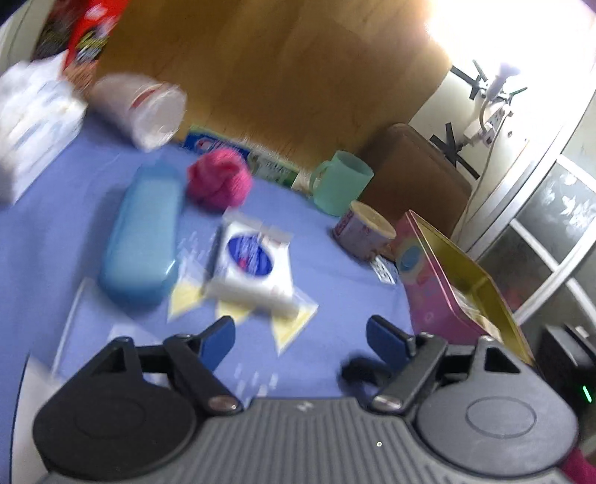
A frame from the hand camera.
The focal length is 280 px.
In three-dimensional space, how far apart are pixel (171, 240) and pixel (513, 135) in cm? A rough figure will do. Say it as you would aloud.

Eighty-seven centimetres

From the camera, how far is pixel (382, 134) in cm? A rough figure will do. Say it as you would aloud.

Fifty-two centimetres

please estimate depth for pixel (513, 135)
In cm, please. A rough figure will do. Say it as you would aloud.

Fifty-seven centimetres

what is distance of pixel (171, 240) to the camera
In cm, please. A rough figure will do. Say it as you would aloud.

Eighteen centimetres

